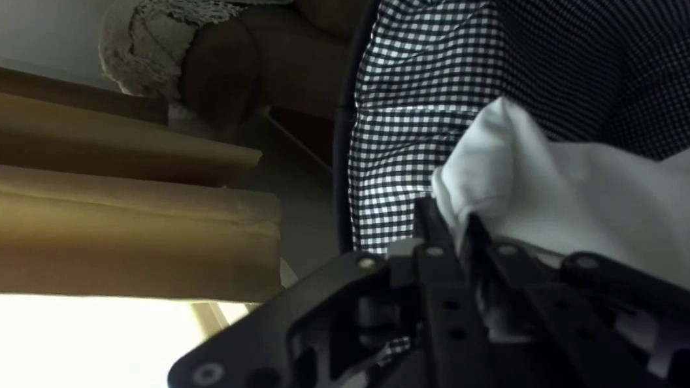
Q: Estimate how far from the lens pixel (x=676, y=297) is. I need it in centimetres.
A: 10.6
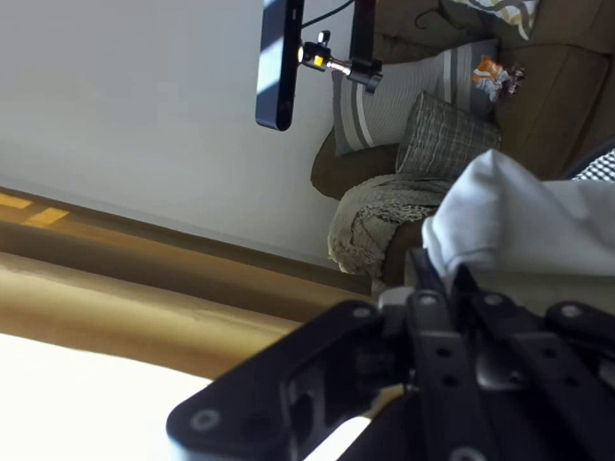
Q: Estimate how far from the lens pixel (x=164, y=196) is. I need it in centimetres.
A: 206.9
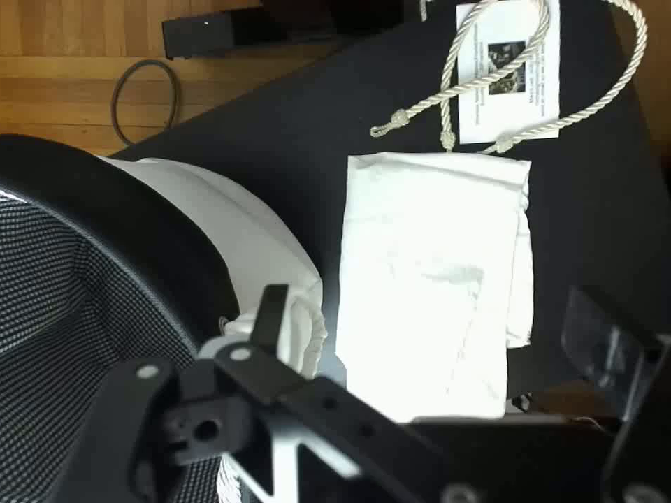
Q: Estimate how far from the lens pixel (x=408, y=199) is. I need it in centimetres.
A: 69.6
